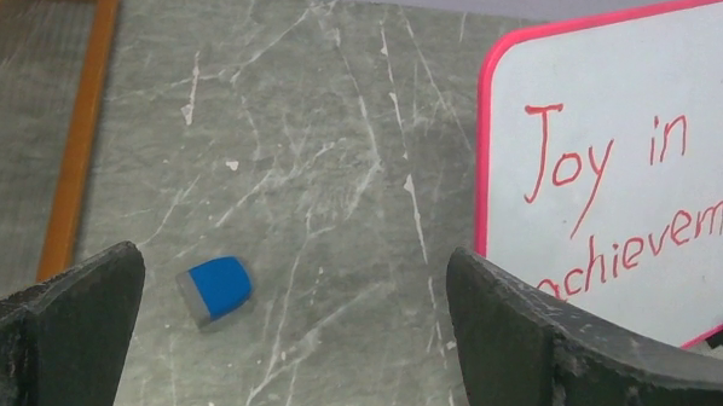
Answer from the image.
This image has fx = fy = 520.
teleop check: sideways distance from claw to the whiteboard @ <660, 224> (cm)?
25.6 right
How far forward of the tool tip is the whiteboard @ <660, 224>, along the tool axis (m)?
0.140
